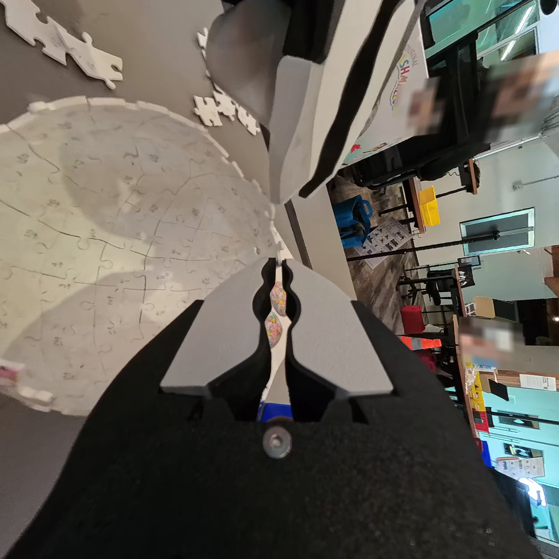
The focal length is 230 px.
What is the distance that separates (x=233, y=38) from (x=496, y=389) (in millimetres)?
5015

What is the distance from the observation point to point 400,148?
141.1 cm

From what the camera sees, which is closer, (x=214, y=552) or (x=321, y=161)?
(x=214, y=552)

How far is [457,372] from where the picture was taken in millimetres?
2174

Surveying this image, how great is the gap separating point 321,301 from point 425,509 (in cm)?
6.2

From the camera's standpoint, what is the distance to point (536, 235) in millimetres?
4933

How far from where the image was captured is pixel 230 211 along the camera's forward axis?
6.11 inches

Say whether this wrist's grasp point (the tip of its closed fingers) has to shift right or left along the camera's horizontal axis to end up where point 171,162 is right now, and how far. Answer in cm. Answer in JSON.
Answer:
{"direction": "left", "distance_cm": 5.9}

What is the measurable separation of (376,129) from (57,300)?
0.410 m

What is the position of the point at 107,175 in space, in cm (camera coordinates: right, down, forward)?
(-9.0, -5.4, 12.3)

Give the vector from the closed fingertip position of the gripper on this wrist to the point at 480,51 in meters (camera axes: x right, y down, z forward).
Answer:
(3.455, -3.910, 3.892)

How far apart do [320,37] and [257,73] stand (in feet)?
0.102

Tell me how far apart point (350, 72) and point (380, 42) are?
0.048 ft

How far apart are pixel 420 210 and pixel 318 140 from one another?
81.15 inches

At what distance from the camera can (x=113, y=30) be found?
18.3 centimetres

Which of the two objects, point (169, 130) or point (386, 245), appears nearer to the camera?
point (169, 130)

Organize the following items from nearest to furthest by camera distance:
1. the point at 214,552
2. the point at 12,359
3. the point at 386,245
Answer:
the point at 214,552 → the point at 12,359 → the point at 386,245

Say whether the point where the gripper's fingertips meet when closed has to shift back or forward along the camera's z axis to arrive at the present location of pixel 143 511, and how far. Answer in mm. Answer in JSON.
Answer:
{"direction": "back", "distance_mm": 103}

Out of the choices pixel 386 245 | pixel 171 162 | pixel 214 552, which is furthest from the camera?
pixel 386 245

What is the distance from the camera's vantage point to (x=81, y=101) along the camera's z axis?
0.265 feet

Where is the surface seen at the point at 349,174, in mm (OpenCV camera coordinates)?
(638, -958, 2147)

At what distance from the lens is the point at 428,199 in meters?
1.902

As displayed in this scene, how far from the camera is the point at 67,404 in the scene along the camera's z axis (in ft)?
0.278

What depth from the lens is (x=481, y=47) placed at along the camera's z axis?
13.116 ft

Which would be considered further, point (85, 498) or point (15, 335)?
point (15, 335)

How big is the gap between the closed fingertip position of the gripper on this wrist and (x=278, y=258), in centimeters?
0.3

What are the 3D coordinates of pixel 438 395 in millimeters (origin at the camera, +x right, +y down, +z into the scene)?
(42, 31, 62)
